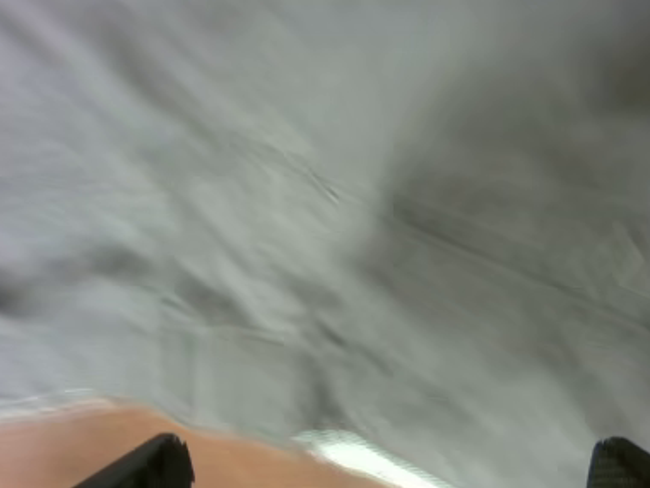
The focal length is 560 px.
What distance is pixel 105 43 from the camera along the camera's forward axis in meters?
0.185

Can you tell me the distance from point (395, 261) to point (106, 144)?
0.348ft

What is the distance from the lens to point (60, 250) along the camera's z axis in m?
0.227

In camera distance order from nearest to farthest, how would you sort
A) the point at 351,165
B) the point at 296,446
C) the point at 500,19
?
the point at 500,19, the point at 351,165, the point at 296,446

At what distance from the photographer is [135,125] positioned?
193mm

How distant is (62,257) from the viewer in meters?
0.229

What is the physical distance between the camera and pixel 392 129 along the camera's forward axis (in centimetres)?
16.1

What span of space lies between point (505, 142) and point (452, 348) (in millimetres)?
75

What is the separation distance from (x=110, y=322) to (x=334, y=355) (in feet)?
0.316

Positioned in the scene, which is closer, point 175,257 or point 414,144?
point 414,144

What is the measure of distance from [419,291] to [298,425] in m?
0.087

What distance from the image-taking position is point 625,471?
76 mm

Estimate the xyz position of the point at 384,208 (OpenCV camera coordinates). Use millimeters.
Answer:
(19, -11, 173)

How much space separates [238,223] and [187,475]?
10.8 centimetres

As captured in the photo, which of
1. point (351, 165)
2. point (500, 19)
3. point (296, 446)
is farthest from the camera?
point (296, 446)

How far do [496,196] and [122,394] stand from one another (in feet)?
0.620

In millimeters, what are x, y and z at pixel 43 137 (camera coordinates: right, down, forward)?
(-98, -37, 208)

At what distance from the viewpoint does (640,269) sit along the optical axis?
0.512ft

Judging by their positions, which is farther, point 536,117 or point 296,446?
point 296,446

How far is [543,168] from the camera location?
15.3 centimetres

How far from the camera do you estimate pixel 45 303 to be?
0.244m

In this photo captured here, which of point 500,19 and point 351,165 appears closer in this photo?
point 500,19

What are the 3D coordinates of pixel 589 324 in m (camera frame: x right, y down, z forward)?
(0.085, 0.026, 0.169)
